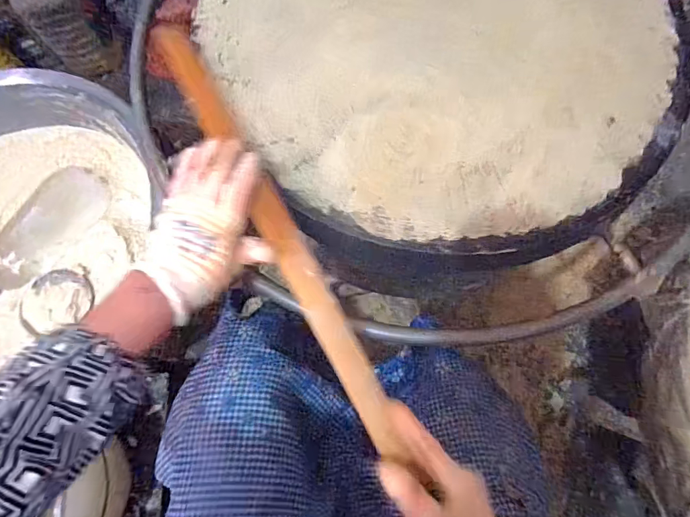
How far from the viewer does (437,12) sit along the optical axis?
0.543 metres

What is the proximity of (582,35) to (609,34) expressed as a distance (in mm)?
36

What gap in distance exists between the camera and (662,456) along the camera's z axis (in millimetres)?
511

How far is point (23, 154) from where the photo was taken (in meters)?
0.788

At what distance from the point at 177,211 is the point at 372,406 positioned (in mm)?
241

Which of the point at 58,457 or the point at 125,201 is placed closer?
the point at 58,457

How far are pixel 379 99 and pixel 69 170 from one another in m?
0.558

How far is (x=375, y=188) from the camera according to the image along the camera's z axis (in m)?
0.478

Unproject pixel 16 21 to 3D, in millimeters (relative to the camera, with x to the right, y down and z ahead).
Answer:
(-767, -557, 1021)

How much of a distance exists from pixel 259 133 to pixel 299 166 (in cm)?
6.4

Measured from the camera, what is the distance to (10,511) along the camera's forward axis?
10.71 inches

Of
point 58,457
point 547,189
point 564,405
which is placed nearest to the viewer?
point 58,457

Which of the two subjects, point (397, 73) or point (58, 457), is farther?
point (397, 73)

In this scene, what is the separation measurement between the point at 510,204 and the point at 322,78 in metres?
0.271

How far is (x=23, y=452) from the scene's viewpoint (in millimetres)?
283

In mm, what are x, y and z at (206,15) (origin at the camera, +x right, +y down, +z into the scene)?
(-176, -311, 544)

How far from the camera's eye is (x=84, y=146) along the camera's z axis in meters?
0.791

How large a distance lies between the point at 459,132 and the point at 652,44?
0.979 ft

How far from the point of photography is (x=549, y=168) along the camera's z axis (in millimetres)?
479

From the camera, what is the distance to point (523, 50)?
536mm

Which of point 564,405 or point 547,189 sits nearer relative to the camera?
point 547,189

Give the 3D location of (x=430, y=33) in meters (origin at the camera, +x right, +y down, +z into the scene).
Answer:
(0.109, -0.286, 0.529)

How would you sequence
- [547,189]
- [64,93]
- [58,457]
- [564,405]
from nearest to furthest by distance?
[58,457] → [547,189] → [64,93] → [564,405]
